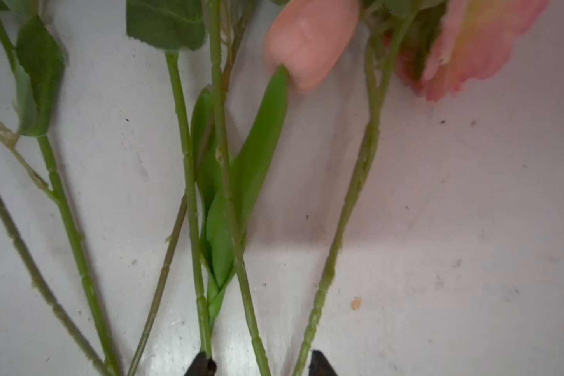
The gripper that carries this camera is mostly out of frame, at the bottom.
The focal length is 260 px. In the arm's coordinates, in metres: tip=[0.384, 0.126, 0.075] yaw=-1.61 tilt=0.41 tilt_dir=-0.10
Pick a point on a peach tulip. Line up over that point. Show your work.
Peach tulip: at (309, 35)
Where the gripper would land: (256, 303)
Gap right in the picture ~ 0.022 m
Gap up in the picture ~ 0.124 m
Picture right, in the arm's axes = (cos(yaw), sin(yaw)) = (cos(-1.61), sin(-1.61)) = (-0.039, -0.999)
Picture up, in the arm's axes = (-sin(yaw), cos(yaw)) = (0.999, -0.039)
Move = gap right * picture right + gap up * picture up = 0.022 * (-0.039, -0.999) + 0.124 * (0.999, -0.039) = (0.123, -0.027) m
New position = tip + move = (0.384, 0.126) + (0.123, -0.027) = (0.507, 0.099) m
Length of the move = sqrt(0.123**2 + (-0.027)**2) = 0.126 m
Lined up to begin with (within 0.02 m)? 0.126 >= 0.02, so no
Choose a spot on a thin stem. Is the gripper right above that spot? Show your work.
Thin stem: at (239, 261)
Where the gripper would land: (256, 303)
Gap right in the picture ~ -0.010 m
Gap up in the picture ~ 0.026 m
Picture right, in the arm's axes = (cos(yaw), sin(yaw)) = (cos(-1.61), sin(-1.61)) = (-0.039, -0.999)
Picture up, in the arm's axes = (-sin(yaw), cos(yaw)) = (0.999, -0.039)
Move = gap right * picture right + gap up * picture up = -0.010 * (-0.039, -0.999) + 0.026 * (0.999, -0.039) = (0.026, 0.009) m
New position = tip + move = (0.384, 0.126) + (0.026, 0.009) = (0.410, 0.135) m
Length of the move = sqrt(0.026**2 + 0.009**2) = 0.028 m
Lined up (within 0.02 m)? 0.028 >= 0.02, so no
